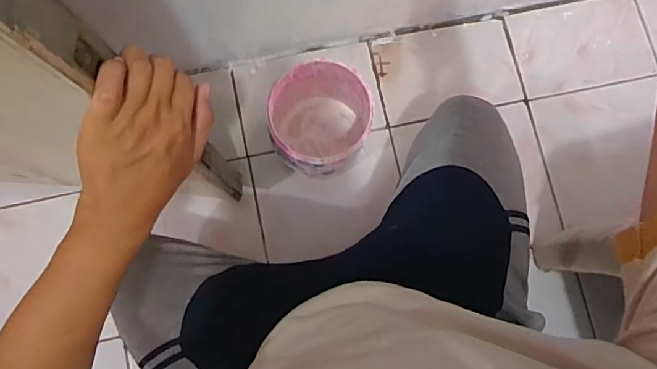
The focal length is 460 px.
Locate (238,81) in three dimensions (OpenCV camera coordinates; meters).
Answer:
(-0.194, -0.221, 0.998)

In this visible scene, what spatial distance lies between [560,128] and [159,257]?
2.814 ft

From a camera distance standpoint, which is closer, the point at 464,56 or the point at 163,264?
the point at 163,264

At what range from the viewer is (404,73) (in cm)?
99.7

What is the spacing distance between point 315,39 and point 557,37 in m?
0.536

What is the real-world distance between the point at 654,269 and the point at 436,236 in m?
0.398

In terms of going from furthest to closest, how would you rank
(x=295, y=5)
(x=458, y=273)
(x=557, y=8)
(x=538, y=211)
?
(x=557, y=8) > (x=538, y=211) > (x=295, y=5) > (x=458, y=273)

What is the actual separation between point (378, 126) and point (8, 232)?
2.621ft

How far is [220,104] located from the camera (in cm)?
100.4

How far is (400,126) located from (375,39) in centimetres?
21.1

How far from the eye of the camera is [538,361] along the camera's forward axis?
0.284 m

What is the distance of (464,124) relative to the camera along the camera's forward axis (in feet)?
2.269

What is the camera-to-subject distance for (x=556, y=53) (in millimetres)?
1011

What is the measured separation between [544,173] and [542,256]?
0.571 feet

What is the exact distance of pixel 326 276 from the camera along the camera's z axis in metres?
0.657

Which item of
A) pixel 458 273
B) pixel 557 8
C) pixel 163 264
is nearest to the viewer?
pixel 458 273

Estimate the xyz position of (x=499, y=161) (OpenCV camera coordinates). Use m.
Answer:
(0.245, -0.033, 0.666)

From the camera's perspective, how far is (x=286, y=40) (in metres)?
0.940

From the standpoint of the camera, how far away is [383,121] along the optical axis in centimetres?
98.3

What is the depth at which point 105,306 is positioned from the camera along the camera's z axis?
15.91 inches

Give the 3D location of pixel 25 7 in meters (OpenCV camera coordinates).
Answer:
(-0.161, -0.095, 0.247)

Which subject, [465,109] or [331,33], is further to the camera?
[331,33]

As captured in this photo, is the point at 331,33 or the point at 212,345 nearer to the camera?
the point at 212,345
